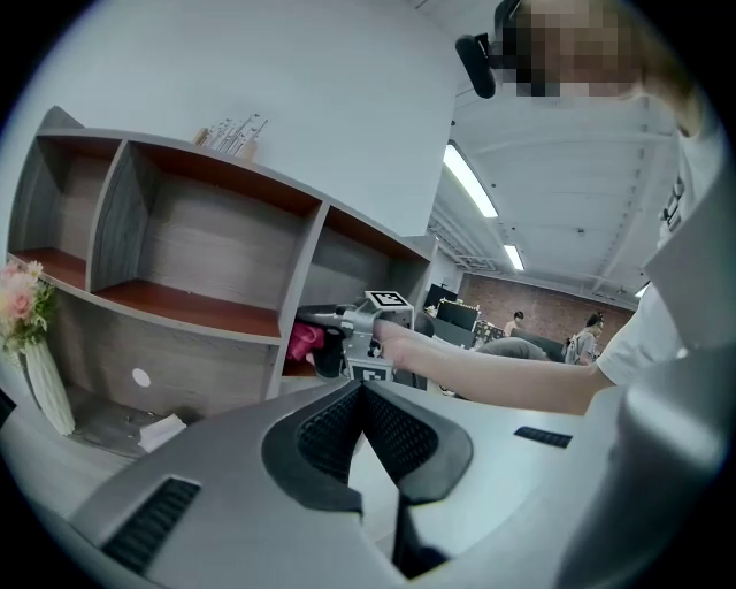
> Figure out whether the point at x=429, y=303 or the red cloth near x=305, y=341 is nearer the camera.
The red cloth near x=305, y=341.
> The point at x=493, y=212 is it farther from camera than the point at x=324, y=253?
Yes.
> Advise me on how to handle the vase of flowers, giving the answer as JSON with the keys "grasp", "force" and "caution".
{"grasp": "hold the body of the vase, below the flowers", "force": "gentle but secure", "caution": "keep it upright and avoid crushing the flowers"}
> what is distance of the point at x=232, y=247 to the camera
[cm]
27.3 cm.
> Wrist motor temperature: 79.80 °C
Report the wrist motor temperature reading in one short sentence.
The wrist motor temperature is 79.80 °C.
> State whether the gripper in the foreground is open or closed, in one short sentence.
The gripper is closed, with its fingertips touching.
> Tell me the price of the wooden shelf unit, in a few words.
Can't tell from the photo.
